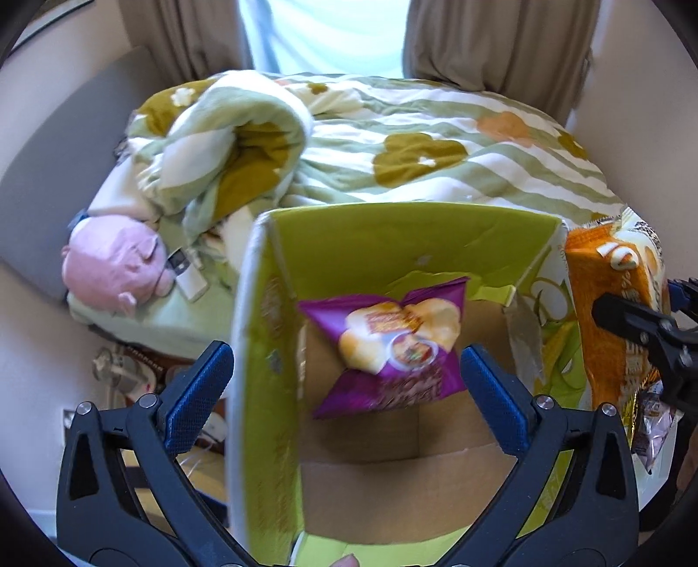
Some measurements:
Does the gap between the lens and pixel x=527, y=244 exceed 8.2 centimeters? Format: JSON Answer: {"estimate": true}
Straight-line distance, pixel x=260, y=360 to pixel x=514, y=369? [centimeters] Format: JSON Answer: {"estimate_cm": 24.5}
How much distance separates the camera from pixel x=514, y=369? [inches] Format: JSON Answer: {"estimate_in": 9.0}
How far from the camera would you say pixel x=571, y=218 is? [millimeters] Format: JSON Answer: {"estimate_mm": 555}
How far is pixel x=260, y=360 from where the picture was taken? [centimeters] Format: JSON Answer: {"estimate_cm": 14.7}
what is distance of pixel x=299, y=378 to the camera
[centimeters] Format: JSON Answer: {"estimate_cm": 22.6}
